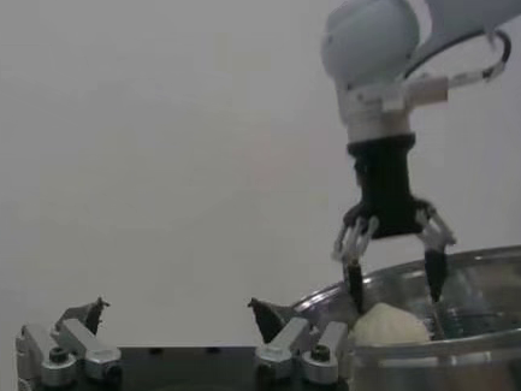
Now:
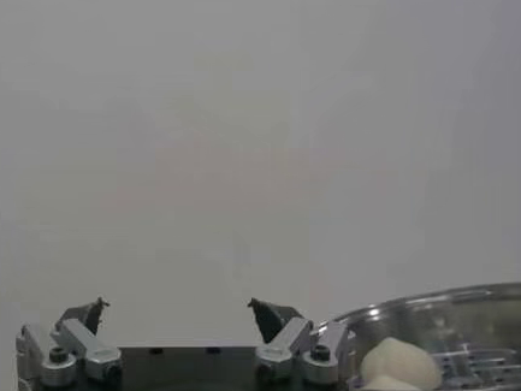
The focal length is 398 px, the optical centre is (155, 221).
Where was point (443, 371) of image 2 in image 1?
[431, 333]
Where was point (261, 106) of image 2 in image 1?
[257, 78]
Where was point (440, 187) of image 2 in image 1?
[434, 159]
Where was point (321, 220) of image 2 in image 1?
[316, 193]
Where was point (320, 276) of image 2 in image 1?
[314, 248]
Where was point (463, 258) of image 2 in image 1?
[455, 229]
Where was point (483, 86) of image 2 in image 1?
[478, 57]
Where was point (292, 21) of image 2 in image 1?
out of view
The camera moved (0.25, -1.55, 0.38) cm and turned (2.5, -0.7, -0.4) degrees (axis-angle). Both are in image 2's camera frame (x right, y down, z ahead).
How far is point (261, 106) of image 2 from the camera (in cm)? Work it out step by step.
In image 1: (257, 78)
Lens distortion: small
Corrected for the turn = (257, 78) rotated by (-2.5, 0.7, 0.4) degrees = (262, 98)
Shift in y = 98 - 106 = -8 px, too small to triangulate
Estimated depth: about 69.4 cm
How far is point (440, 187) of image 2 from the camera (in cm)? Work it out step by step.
In image 1: (434, 159)
Lens distortion: small
Corrected for the turn = (434, 159) rotated by (-2.5, 0.7, 0.4) degrees = (440, 178)
Shift in y = 178 - 187 = -9 px, too small to triangulate
Estimated depth: about 72.9 cm
